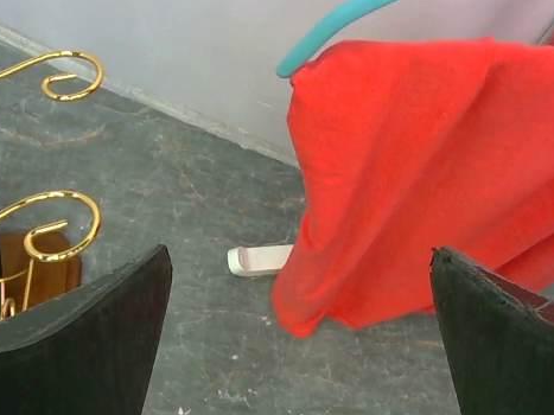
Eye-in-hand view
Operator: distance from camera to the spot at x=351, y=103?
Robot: Roughly 23.8 cm.
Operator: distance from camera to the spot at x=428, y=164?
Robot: Roughly 28.5 cm.
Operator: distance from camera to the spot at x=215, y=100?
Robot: Roughly 58.9 cm.
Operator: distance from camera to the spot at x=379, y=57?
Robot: Roughly 23.0 cm.
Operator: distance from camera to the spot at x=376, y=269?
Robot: Roughly 42.0 cm.
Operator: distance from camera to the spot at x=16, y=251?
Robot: Roughly 50.9 cm.
